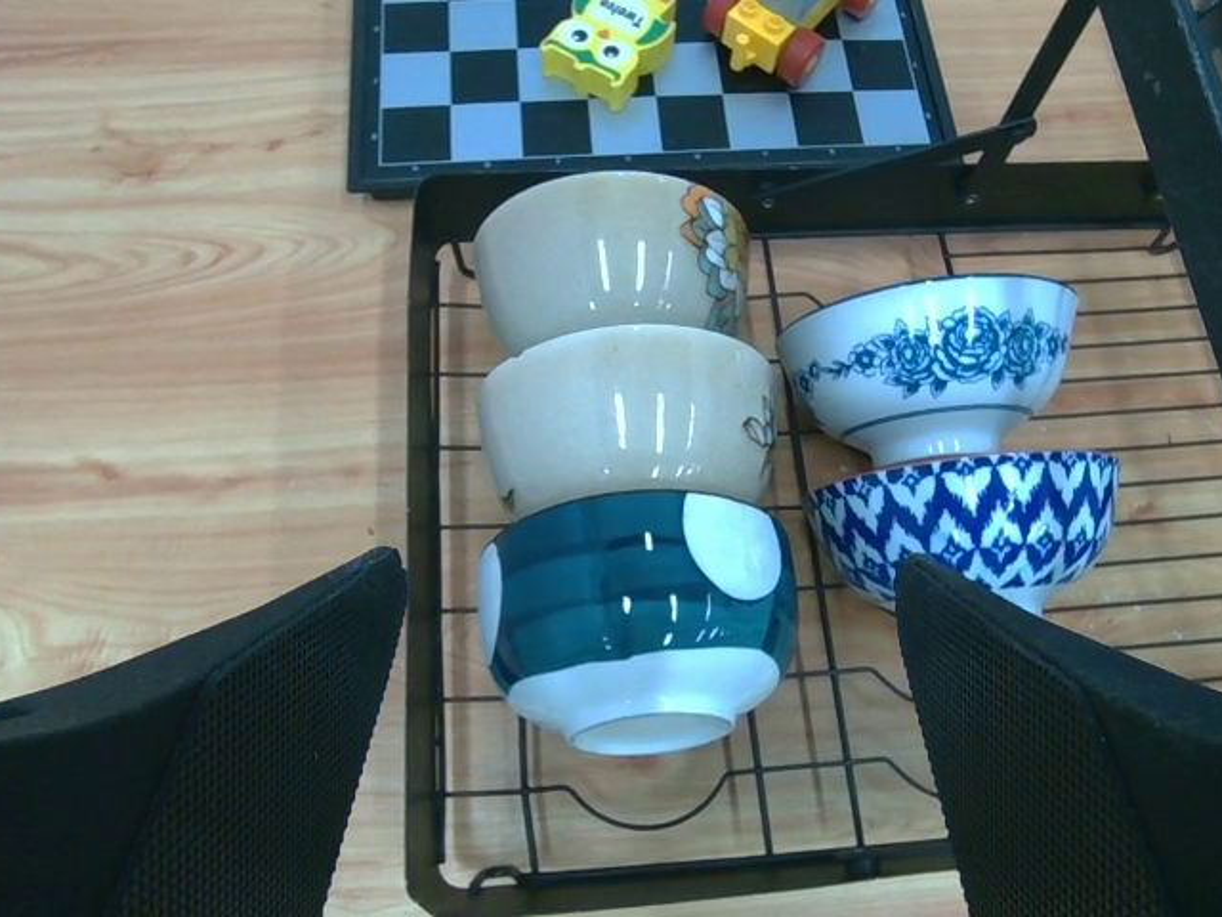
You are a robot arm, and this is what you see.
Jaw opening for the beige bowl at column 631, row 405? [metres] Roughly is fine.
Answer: Approximately 0.05 metres
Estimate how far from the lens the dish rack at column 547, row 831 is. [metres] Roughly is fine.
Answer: Approximately 0.33 metres
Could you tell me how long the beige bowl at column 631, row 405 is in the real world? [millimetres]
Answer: Approximately 104 millimetres
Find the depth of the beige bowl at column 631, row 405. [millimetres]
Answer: Approximately 270 millimetres
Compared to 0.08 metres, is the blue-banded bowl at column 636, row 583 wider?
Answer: Yes
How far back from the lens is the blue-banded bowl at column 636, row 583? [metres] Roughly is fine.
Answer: Approximately 0.25 metres
